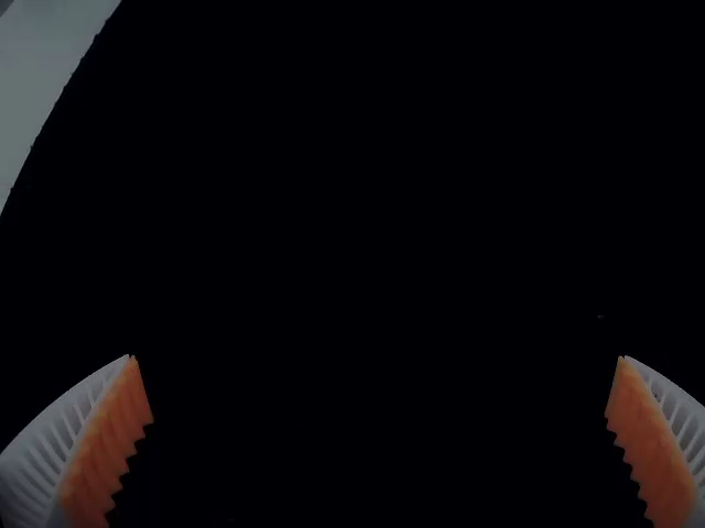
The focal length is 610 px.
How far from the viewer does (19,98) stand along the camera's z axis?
0.348 metres

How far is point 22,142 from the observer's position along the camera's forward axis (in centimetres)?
32.1

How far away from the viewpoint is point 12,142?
0.323 meters

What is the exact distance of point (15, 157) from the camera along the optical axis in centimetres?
31.4

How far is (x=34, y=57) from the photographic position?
376 millimetres

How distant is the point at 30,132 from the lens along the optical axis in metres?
0.326

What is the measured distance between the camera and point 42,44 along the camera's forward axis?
1.264ft

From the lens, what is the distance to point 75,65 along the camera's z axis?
1.185ft

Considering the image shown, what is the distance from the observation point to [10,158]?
1.030 feet
